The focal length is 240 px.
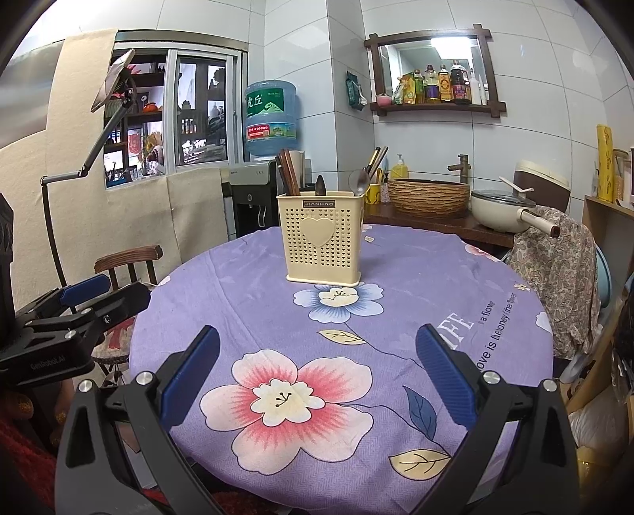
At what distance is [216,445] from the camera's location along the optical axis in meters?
0.149

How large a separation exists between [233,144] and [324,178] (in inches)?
22.11

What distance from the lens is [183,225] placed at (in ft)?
3.474

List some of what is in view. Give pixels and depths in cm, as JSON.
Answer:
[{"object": "spoon", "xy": [358, 183], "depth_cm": 38.6}, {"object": "round table", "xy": [436, 285], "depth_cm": 39.0}, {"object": "cream utensil holder", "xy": [323, 237], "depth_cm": 40.3}, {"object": "pan", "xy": [503, 210], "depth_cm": 64.5}, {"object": "chopsticks", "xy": [287, 172], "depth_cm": 44.3}]

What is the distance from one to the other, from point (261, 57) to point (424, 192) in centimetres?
128.8

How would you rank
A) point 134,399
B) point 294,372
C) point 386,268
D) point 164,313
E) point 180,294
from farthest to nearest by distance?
1. point 386,268
2. point 180,294
3. point 164,313
4. point 294,372
5. point 134,399

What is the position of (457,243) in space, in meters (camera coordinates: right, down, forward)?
(0.375, -0.032, 0.571)

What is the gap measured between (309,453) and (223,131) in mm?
1445

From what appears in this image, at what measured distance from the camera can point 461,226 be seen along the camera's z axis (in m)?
0.791

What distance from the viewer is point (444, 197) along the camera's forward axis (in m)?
0.839

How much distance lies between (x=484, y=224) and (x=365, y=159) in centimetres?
77.5

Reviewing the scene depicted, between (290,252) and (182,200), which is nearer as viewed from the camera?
(290,252)

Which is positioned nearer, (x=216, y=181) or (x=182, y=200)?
(x=182, y=200)

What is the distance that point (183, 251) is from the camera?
1081 mm

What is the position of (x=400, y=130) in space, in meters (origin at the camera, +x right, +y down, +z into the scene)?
(0.483, -0.725, 1.219)

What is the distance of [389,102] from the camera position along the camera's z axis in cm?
111.6

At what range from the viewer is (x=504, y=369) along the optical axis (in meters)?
0.193

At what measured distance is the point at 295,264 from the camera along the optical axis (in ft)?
1.450
